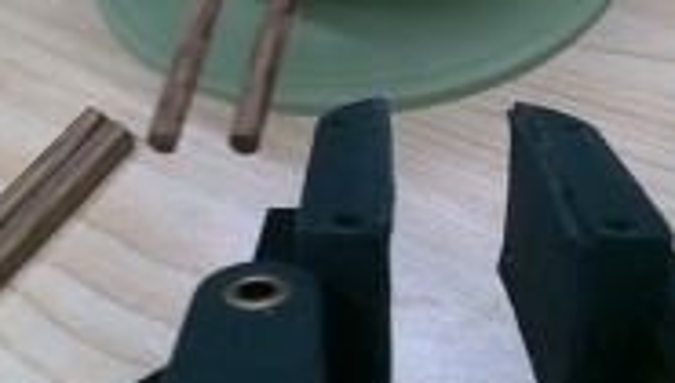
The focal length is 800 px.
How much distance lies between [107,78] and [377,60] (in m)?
0.070

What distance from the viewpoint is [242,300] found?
0.231ft

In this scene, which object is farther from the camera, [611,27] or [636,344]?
[611,27]

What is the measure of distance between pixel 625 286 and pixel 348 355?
0.026 metres

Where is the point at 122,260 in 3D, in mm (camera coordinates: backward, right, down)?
(-172, -45, 14)

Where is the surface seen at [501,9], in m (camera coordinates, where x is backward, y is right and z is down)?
(-0.199, 0.042, -0.047)

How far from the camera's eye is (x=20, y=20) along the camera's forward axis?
22.6cm

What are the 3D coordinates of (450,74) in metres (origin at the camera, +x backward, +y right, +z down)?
(-0.189, 0.027, -0.028)

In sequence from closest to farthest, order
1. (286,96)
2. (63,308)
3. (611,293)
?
(611,293) → (63,308) → (286,96)

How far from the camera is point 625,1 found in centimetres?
20.3

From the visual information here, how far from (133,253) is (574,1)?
12.4 centimetres

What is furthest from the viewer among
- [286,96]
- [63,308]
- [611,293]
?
[286,96]

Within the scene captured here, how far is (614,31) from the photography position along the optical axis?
0.648ft

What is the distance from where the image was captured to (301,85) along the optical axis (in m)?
0.193

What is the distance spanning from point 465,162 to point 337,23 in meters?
0.053

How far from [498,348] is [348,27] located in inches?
3.65

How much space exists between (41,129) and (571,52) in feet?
0.434

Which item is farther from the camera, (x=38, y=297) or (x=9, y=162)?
(x=9, y=162)

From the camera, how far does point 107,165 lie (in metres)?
0.185

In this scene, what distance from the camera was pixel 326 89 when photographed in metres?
0.191

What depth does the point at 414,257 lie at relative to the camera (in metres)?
0.164

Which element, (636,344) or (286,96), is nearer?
(636,344)

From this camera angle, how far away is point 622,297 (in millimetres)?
68
